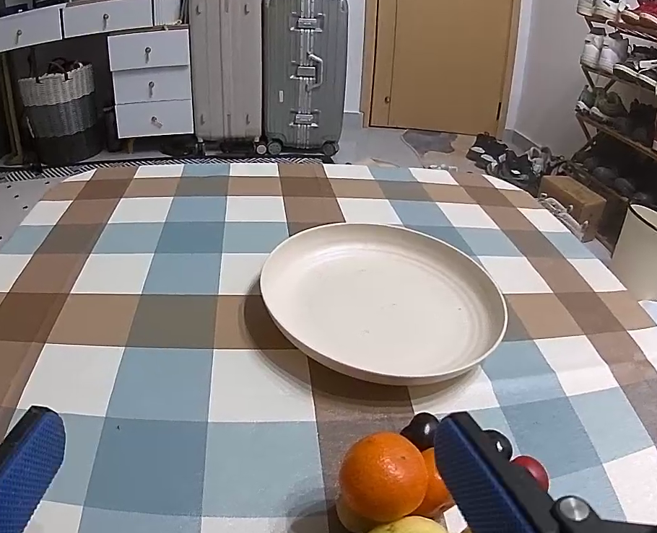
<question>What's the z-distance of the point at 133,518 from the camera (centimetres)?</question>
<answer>18.6 cm from the camera.</answer>
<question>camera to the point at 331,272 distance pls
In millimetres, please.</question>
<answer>387 mm, roughly.</answer>
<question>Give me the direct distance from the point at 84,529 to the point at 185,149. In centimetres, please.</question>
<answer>It's about 186.0 cm.</answer>
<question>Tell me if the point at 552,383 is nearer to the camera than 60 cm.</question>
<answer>Yes</answer>
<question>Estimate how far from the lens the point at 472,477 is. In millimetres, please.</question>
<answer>93 mm.</answer>
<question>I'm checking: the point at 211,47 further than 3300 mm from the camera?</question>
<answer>No</answer>
